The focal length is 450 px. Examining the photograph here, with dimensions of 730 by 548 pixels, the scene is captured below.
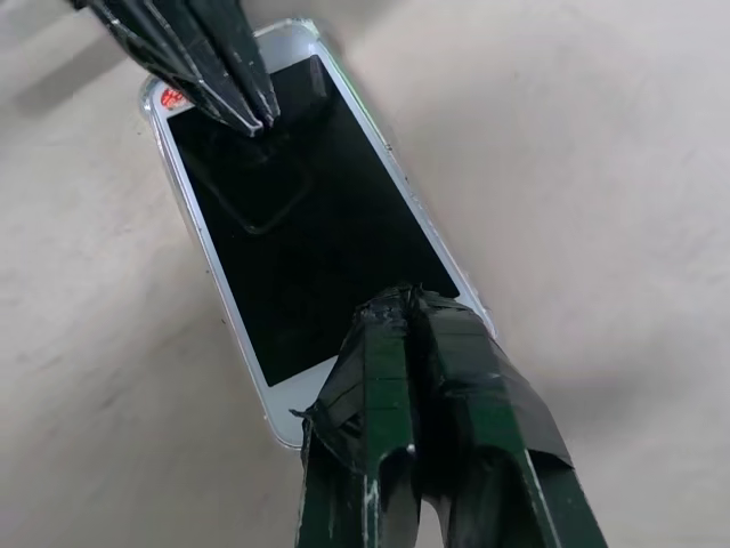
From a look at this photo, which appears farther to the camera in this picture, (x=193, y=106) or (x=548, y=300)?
(x=193, y=106)

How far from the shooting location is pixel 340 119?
0.128 metres

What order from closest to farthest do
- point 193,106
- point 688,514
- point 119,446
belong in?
point 688,514 → point 119,446 → point 193,106

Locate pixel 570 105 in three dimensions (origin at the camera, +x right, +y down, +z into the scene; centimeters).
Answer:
(5.7, -4.5, 11.9)

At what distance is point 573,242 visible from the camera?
0.108 m

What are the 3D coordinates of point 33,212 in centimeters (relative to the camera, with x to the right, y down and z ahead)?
(-9.7, -1.8, 13.2)

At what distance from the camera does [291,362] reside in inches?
4.24

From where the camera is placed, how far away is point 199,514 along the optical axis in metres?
0.101

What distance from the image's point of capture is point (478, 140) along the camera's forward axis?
0.118 m

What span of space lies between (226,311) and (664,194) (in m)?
0.112

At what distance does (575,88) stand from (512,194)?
0.037 metres

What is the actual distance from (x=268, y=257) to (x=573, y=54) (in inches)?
3.99

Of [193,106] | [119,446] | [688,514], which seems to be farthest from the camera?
[193,106]

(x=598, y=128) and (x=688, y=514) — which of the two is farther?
(x=598, y=128)

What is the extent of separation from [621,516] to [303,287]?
0.084m

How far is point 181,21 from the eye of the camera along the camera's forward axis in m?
0.107

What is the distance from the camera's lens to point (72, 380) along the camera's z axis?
11.5cm

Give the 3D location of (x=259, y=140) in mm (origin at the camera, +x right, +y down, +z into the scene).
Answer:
(-28, -38, 127)

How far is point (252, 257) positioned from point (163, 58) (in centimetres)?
5.3

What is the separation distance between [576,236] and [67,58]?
16.5cm

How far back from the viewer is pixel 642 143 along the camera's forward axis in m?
0.114

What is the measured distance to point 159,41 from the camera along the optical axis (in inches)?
4.23
